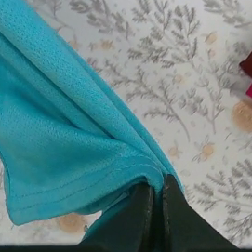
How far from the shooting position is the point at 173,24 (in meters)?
0.457

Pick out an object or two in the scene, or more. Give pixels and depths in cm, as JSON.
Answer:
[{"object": "teal t-shirt", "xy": [42, 122], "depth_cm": 16.7}]

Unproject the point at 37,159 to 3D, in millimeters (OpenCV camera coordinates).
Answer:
(-41, 16, 175)

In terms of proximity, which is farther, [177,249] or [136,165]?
[136,165]

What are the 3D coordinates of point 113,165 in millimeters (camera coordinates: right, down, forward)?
(-5, 16, 151)

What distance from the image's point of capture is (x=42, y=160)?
174mm

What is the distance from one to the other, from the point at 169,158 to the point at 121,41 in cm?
15.5

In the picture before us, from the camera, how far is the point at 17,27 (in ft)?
0.489

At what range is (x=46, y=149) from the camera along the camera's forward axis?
16.9 cm

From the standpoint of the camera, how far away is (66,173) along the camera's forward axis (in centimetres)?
17.0

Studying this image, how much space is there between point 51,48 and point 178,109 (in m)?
0.302

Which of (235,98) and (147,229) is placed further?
(235,98)

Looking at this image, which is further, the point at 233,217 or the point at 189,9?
the point at 189,9

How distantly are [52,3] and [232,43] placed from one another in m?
0.229

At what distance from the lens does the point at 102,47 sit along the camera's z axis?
451 mm

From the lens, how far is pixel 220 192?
42.1 cm

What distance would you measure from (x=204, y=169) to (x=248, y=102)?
10.1 cm

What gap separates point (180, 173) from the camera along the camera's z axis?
42.5 cm
